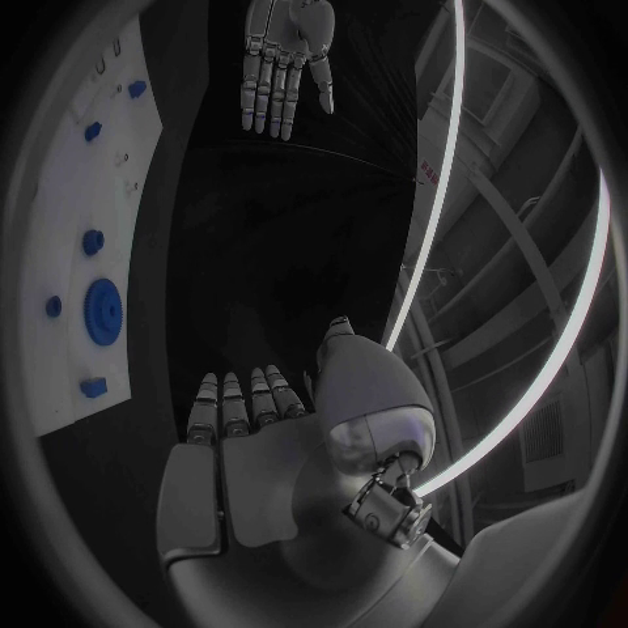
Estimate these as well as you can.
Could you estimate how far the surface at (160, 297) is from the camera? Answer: approx. 27.8 cm
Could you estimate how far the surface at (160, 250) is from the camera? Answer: approx. 26.9 cm
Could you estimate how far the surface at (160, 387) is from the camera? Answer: approx. 25.4 cm
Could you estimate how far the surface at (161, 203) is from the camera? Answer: approx. 25.0 cm
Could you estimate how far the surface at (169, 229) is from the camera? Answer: approx. 29.9 cm
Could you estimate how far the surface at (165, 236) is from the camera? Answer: approx. 28.5 cm
